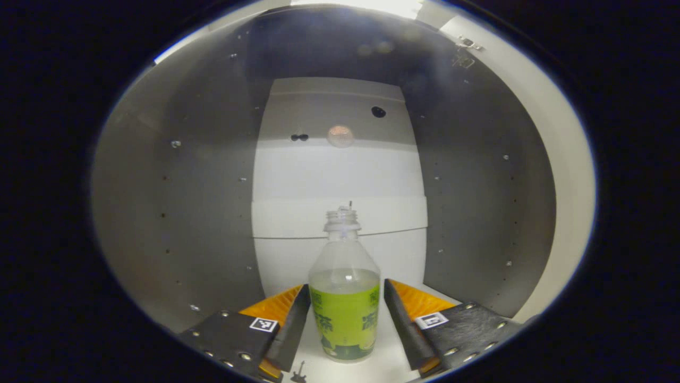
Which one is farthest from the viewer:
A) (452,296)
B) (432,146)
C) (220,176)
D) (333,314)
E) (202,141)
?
(432,146)

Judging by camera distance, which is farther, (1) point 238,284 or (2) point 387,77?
(2) point 387,77

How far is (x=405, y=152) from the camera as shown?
0.38 meters

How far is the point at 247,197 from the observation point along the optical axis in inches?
11.13

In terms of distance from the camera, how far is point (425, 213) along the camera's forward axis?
363 millimetres

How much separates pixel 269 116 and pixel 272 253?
13.66 inches

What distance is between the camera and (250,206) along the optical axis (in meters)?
0.29

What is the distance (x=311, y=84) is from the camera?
0.38 metres

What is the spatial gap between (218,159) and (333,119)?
28.2 centimetres

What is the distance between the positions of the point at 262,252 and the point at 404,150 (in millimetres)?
409

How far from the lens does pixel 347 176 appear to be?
1.134ft

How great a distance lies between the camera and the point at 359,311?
10.9 centimetres

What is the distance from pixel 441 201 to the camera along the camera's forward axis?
314 mm

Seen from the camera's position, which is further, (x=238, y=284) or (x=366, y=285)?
(x=238, y=284)

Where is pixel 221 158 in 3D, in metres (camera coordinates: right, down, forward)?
(-0.157, -0.053, 0.181)

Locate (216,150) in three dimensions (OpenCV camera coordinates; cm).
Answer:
(-15.4, -6.1, 16.5)

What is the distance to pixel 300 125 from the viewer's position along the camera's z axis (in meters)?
0.35

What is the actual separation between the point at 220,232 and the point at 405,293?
21.8cm

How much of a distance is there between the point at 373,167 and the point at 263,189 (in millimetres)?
235

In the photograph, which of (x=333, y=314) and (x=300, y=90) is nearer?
(x=333, y=314)

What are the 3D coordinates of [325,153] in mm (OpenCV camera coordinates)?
(-30, -95, 347)

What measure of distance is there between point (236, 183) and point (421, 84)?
48.4cm

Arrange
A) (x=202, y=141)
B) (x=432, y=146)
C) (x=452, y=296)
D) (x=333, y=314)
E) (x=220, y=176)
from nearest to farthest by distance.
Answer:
(x=333, y=314)
(x=202, y=141)
(x=220, y=176)
(x=452, y=296)
(x=432, y=146)
